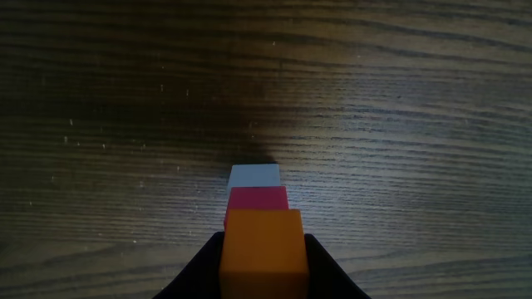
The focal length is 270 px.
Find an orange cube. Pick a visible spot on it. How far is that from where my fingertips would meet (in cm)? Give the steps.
Where the fingertips would meet: at (260, 249), depth ~ 9.6 cm
Orange cube: at (263, 262), depth ~ 7.8 cm
Forward = object depth - fingertip depth = 7.8 - 9.6 = -1.8 cm
Right of the fingertips ~ 0.1 cm
Down from the fingertips ~ -0.3 cm
Distance = sqrt(forward**2 + right**2 + down**2) = sqrt((-1.8)**2 + 0.1**2 + (-0.3)**2) = 1.8 cm
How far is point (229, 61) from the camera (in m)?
0.132
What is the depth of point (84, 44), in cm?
13.0
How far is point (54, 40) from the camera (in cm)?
12.9
